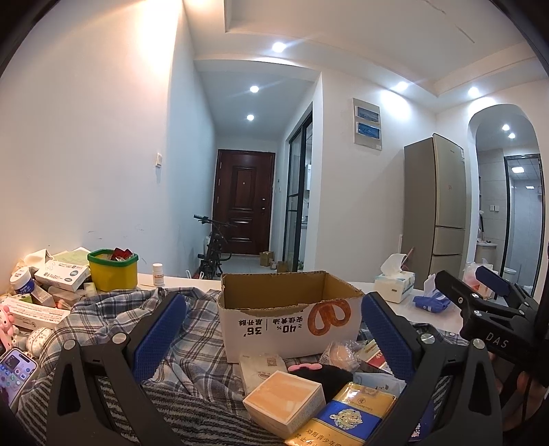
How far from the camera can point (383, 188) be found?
1.795 meters

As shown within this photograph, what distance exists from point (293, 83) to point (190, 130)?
1.242 m

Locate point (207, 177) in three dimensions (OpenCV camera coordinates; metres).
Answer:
(-1.100, -0.900, 3.284)

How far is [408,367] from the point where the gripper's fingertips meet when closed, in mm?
93

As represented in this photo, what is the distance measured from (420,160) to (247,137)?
3429 mm

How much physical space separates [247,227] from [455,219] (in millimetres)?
3650

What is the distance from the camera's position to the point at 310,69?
63.00 inches

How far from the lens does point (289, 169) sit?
3.330m

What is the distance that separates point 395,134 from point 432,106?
950mm

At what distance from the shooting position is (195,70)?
1.554 metres

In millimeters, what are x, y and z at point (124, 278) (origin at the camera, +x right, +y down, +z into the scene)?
(-358, 111, 403)

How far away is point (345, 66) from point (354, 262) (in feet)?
6.415

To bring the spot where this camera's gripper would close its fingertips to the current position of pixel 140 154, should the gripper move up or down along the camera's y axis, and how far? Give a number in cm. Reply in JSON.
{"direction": "up", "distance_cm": 48.3}

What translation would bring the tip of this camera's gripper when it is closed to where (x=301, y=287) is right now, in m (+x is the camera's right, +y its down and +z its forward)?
(0.053, 0.074, 0.270)

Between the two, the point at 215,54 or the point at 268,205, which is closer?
the point at 215,54

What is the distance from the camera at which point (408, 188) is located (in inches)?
69.94

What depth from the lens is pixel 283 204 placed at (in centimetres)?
356.1

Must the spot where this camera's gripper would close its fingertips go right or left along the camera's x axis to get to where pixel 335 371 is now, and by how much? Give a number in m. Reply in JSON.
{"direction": "right", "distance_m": 0.062}

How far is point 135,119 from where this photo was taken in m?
0.834

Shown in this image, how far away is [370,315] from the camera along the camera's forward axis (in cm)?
9.3

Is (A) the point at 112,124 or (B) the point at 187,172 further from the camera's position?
(B) the point at 187,172

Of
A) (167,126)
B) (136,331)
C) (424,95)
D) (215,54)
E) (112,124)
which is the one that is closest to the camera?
(136,331)

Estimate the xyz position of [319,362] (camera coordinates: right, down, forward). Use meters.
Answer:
(0.059, 0.168, 0.229)

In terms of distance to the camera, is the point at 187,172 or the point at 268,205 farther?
the point at 268,205

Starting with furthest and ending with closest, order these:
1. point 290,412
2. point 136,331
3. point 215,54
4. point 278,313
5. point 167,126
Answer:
point 215,54 → point 167,126 → point 278,313 → point 290,412 → point 136,331

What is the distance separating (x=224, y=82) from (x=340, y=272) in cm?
242.4

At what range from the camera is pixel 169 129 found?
1345mm
